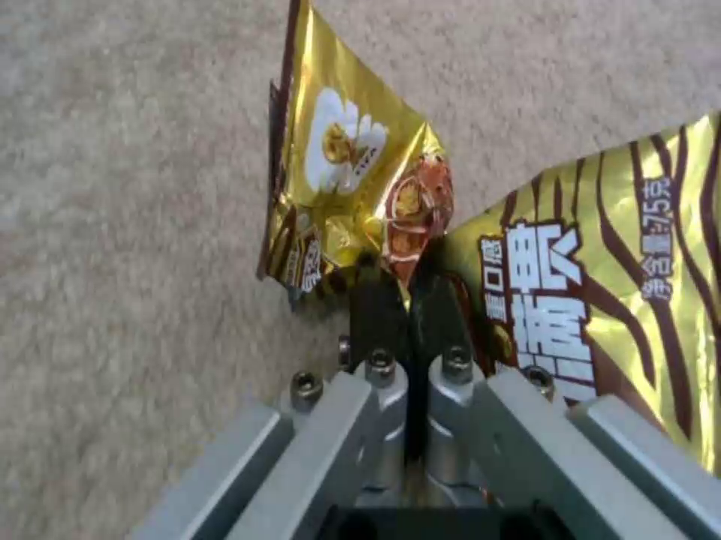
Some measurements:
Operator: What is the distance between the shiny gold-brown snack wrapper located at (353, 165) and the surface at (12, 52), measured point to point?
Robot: 15.4 cm
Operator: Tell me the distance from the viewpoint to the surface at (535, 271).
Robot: 10.4 cm
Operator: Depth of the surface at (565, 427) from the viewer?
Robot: 6.8 cm
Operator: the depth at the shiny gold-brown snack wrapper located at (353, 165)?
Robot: 11.4 cm
